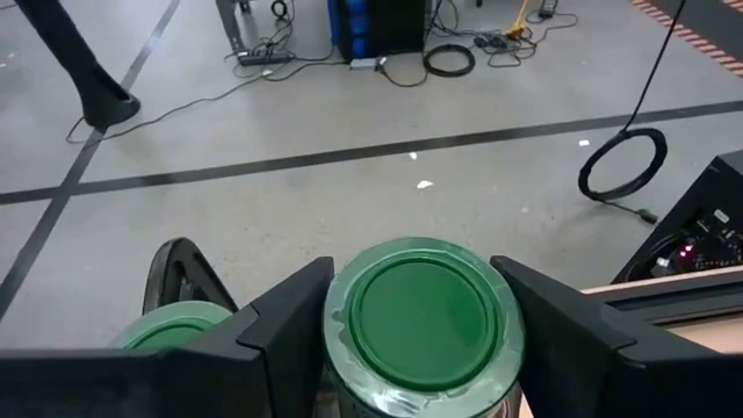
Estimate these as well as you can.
| width of the green lid at (422, 305) in scene | 3.1 cm. |
| Euclidean the green lid at (422, 305)–the round green-lidded jar at (424, 330) | 0.6 cm. |
